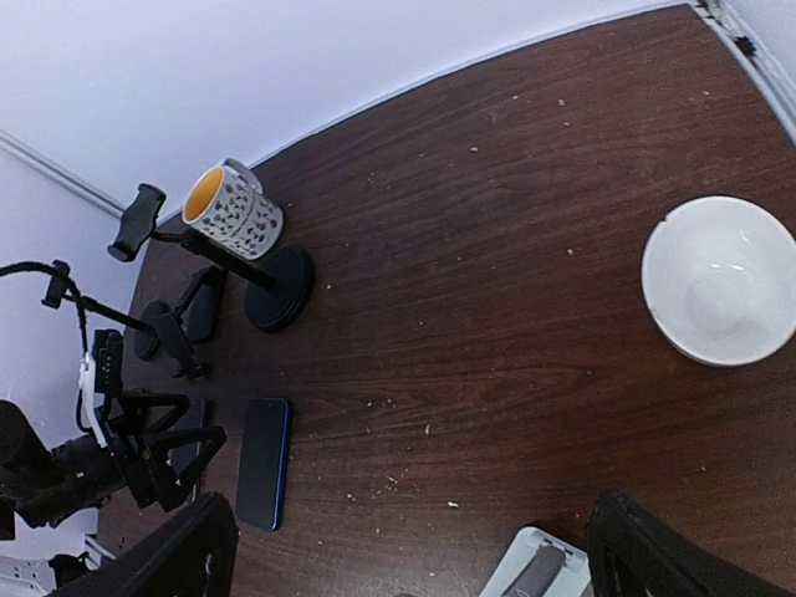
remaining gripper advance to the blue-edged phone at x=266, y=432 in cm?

27.2 cm

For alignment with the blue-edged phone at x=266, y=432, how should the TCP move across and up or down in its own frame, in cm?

15.3 cm left, then 22.3 cm down

